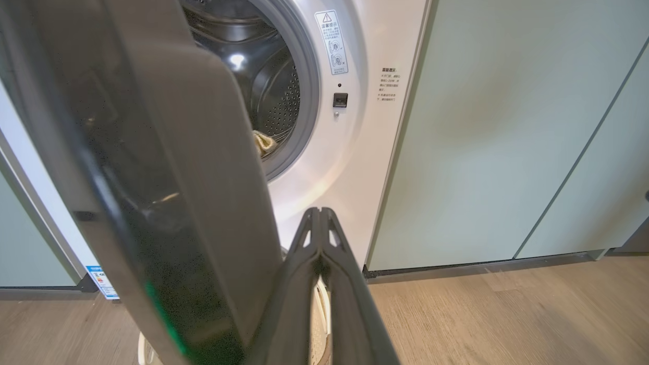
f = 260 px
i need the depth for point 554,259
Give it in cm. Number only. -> 79.0
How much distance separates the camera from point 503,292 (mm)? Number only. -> 692
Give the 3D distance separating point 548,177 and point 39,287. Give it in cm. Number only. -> 113.3
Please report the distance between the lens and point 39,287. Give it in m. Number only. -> 0.529
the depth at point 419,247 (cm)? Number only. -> 58.2
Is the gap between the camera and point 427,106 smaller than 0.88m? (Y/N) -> Y.
